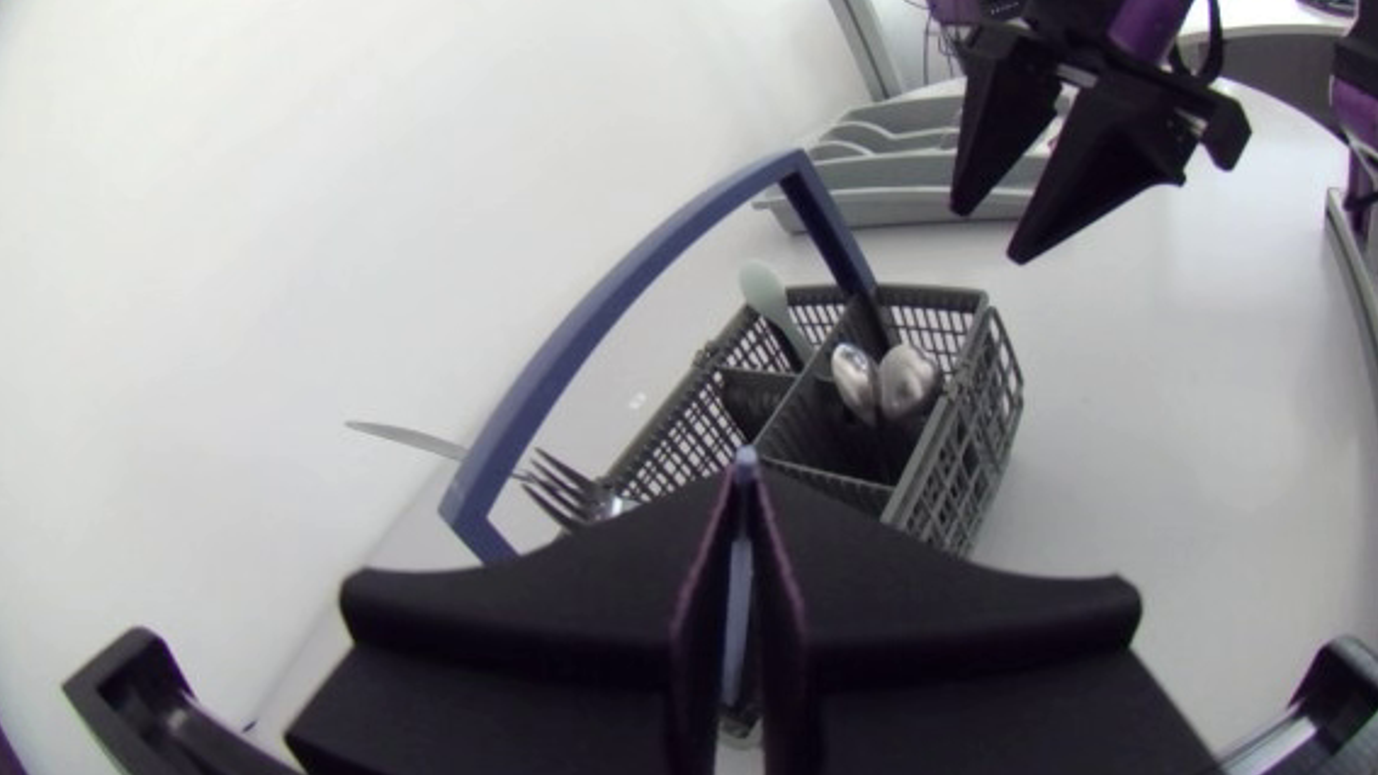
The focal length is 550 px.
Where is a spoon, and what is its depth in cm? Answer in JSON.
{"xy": [854, 372], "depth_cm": 22.3}
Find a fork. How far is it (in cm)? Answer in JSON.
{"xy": [574, 496], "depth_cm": 19.5}
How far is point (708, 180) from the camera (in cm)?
95.0
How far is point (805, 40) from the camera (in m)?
1.12
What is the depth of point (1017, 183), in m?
0.50
